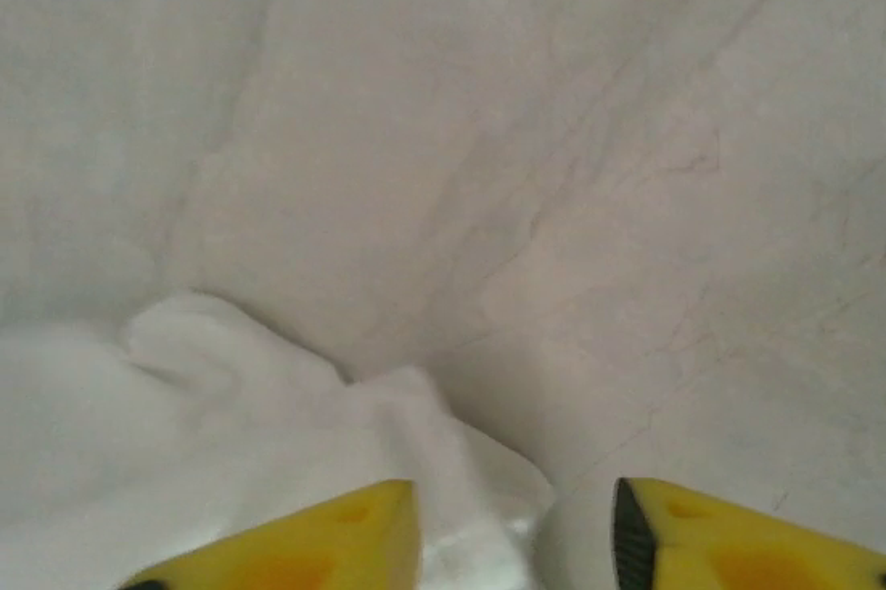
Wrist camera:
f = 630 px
Input: Could you work out how far sideways the hand needs to shift to line up with the white fabric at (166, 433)? (in centimeters) Digits only. Positive means right.
Output: -14.6
Input: Would moving the gripper 20 centimetres in its pointing direction leave it still before the white fabric? Write 1 for yes and 0 for no.
Output: 0
